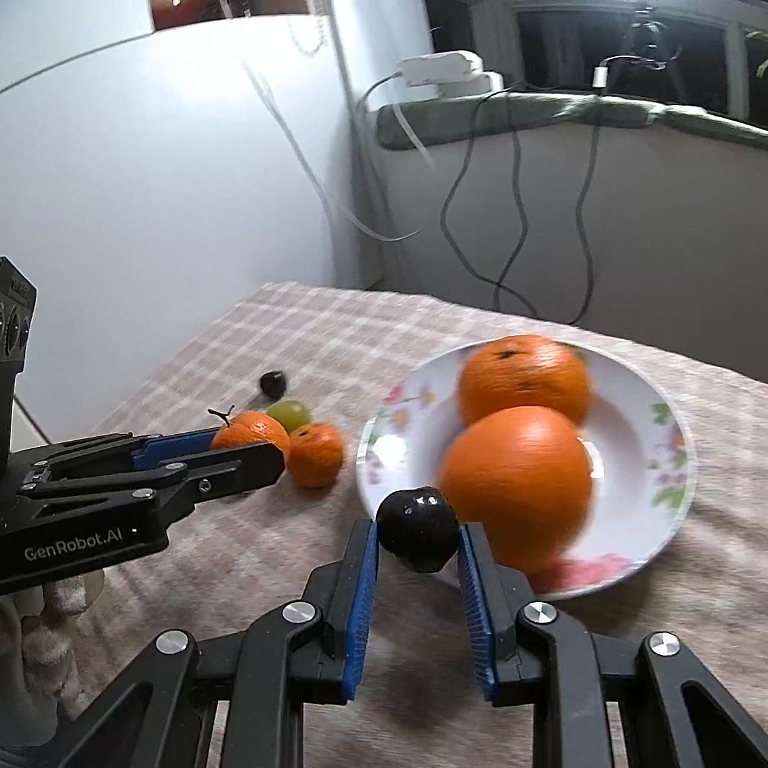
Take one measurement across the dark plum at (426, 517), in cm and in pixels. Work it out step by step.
Physical size ≈ 2.3 cm
Opposite edges: (395, 555), (444, 497)
Size in the image = sqrt((444 - 395)^2 + (555 - 497)^2) = 76 px
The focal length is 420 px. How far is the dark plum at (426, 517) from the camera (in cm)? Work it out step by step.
Depth = focal length * physical size / size in the image = 420 * 2.3 / 76 = 12.7 cm
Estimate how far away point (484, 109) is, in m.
0.44
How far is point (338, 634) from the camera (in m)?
0.07
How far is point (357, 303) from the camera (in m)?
0.41
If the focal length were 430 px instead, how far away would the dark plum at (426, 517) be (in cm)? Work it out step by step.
Depth = focal length * physical size / size in the image = 430 * 2.3 / 76 = 13.0 cm
